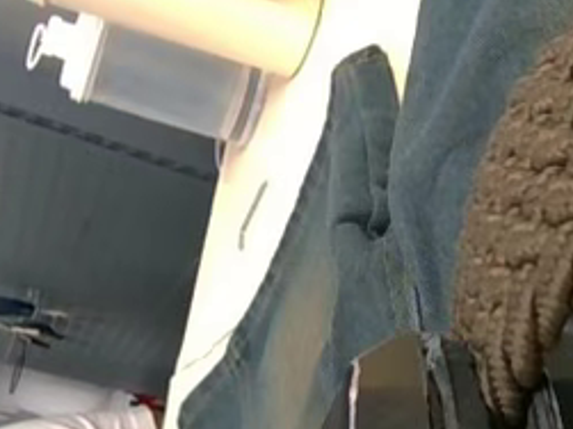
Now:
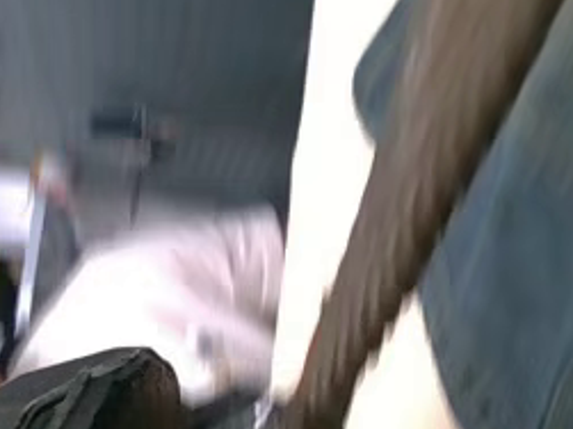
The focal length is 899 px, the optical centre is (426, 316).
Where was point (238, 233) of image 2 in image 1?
[115, 427]
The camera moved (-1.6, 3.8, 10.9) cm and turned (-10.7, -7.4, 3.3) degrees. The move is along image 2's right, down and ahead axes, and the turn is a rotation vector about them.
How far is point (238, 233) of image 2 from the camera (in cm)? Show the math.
Same point in image 1: (115, 427)
Lens distortion: small
Without the rotation = (115, 427) rotated by (10.7, 7.4, -3.3) degrees = (244, 271)
Disparity in y = 271 - 233 = 38 px
Pixels from centre = 271 - 316 = -45 px
Depth = (focal length * move down - pixels from centre * move ahead) / disparity = (899 * 3.8 - (-45) * 10.9) / 38 = (3416.2 - (-490.5)) / 38 = 3906.7 / 38 = 102.8 cm
